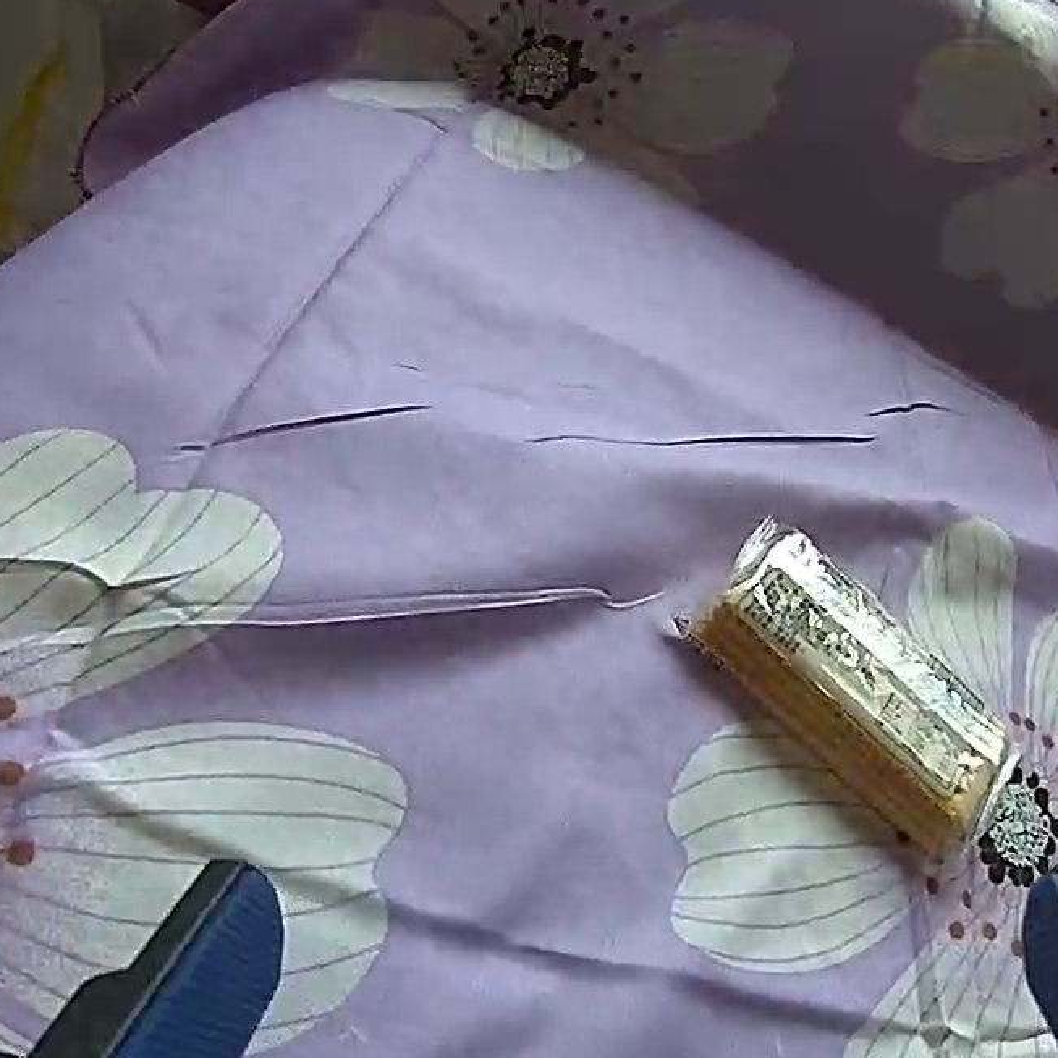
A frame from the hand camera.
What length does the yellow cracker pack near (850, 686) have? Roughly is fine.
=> 11 cm.
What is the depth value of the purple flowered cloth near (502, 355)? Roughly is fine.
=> 32 cm.
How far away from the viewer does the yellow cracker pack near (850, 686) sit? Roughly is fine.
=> 28 cm.
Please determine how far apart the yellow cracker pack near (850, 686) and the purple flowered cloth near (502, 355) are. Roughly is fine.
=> 16 cm.
